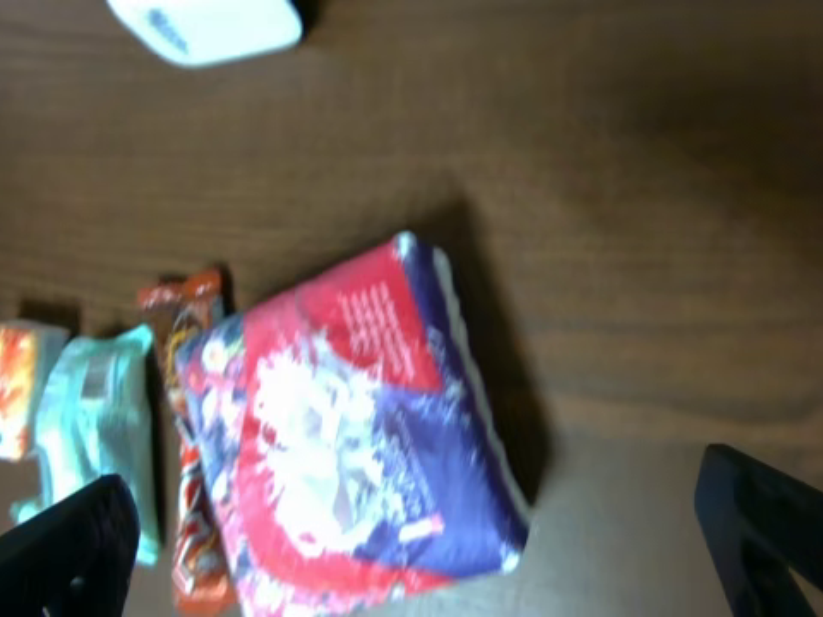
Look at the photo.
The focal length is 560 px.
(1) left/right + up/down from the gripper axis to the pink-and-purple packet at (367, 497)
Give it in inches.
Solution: To line the gripper up with the pink-and-purple packet at (367, 497) in its own frame, it should move 0.5 inches left and 3.1 inches down.
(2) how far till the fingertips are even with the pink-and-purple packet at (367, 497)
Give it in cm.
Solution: The pink-and-purple packet at (367, 497) is 8.5 centimeters ahead.
